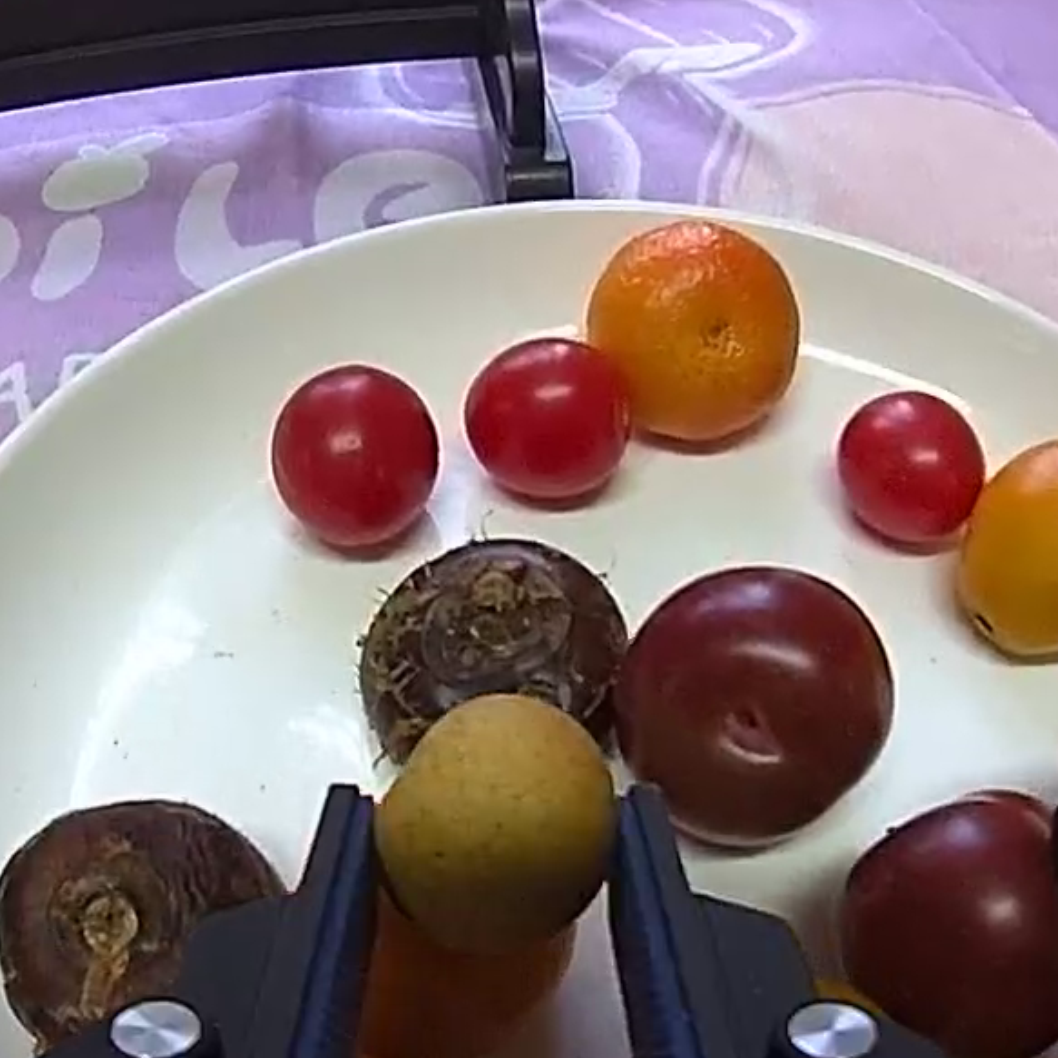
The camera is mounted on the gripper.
1. Could you tell me the width of the red tomato at pixel (550, 414) (mm)? No need to be exact. Just the number.
31
2. What's the distance to the orange at pixel (690, 307) from the camera position (mm)? No need to be exact. Just the number.
209
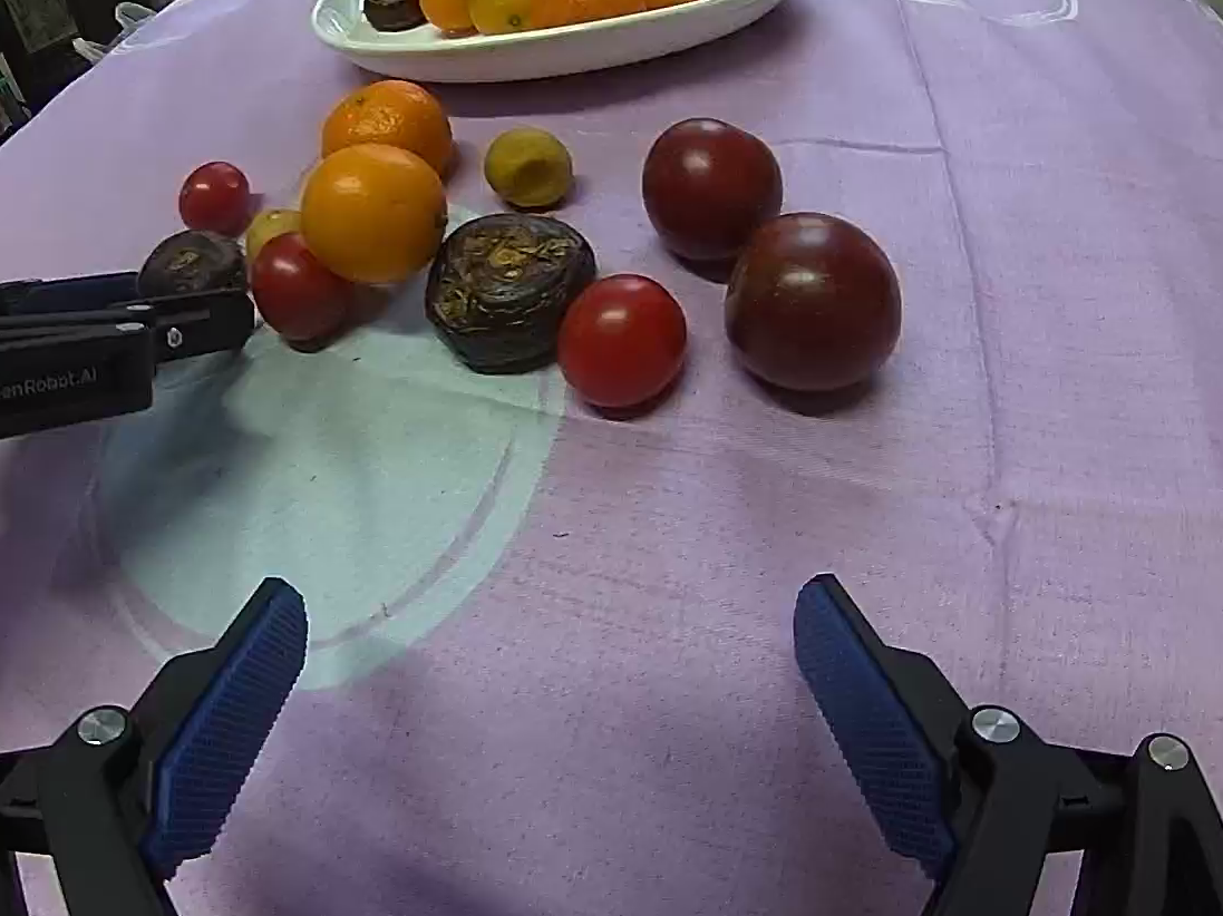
3. Could you tell me the width of the small red tomato at pixel (619, 347) (mm)? No need to be exact. Just the number.
30
4. What's the distance to the small red tomato at pixel (619, 347) from the camera position (mm)? No need to be exact. Just the number.
148
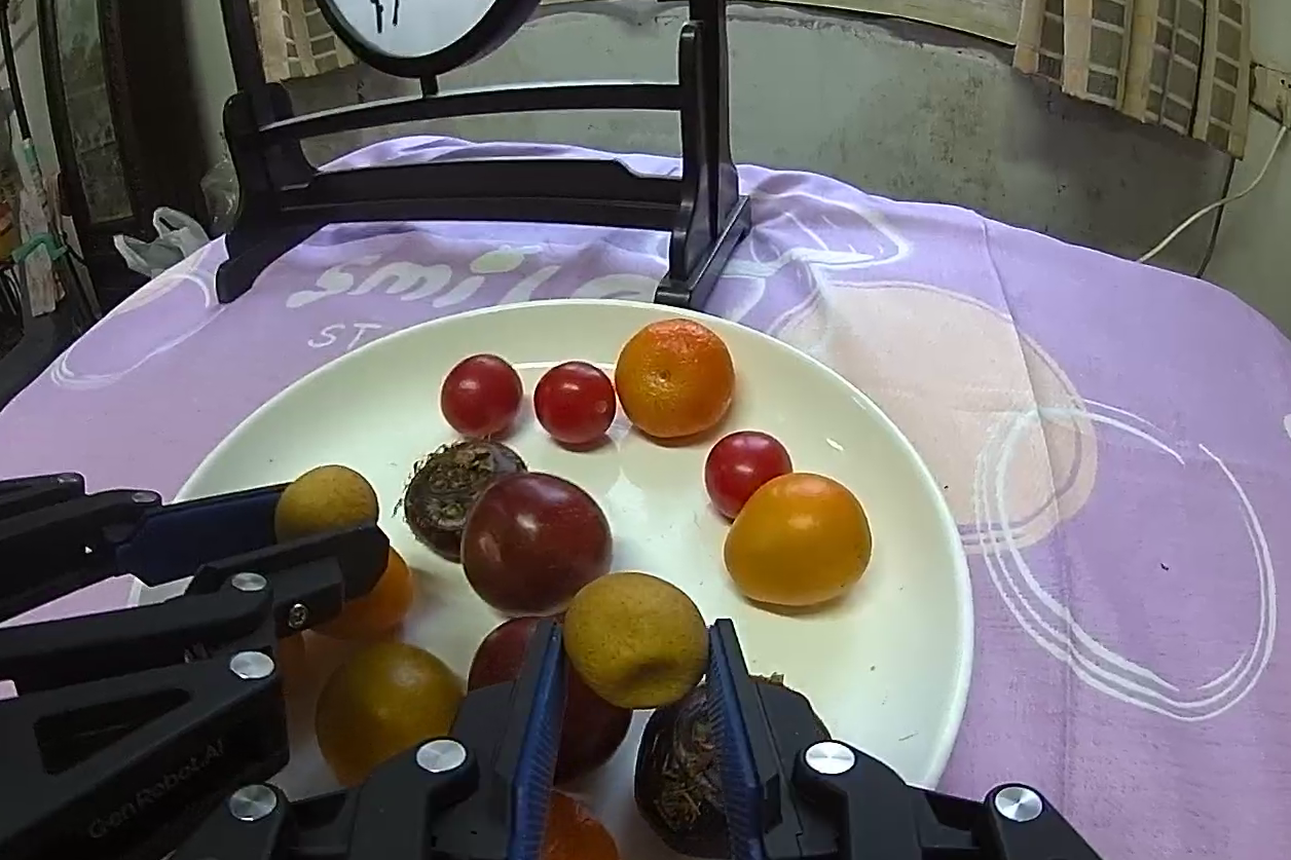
5. Could you tell me the width of the orange fruit at pixel (675, 374) (mm)? No need to be exact. Just the number.
42
6. What's the distance to the white plate from the camera position (mm)? No need to be exact. Just the number.
158
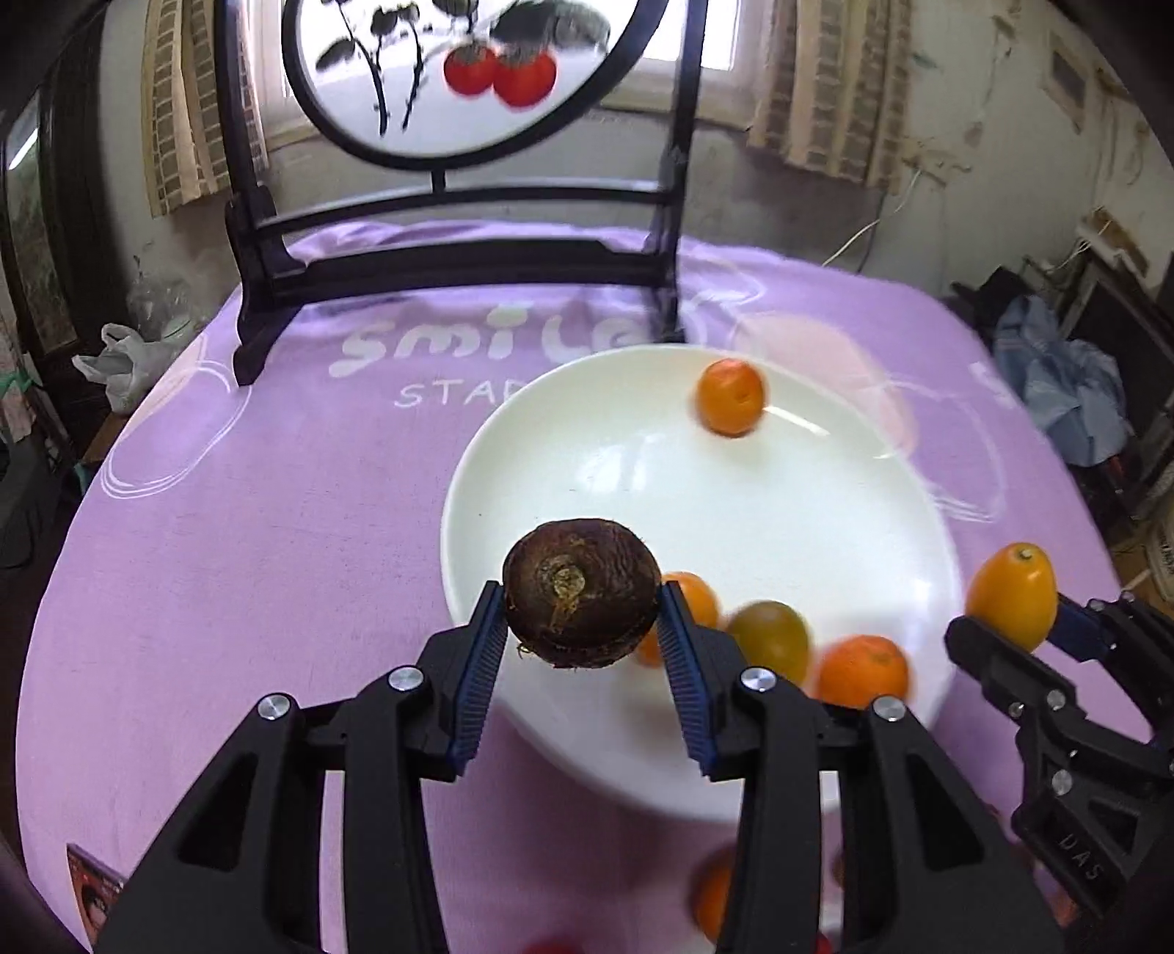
7. Could you tell me the width of the dark brown round fruit (mm)? No need to be exact. Just the number.
40
8. What's the distance to the white oval plate from the camera position (mm)? No need to be exact. Just the number.
228
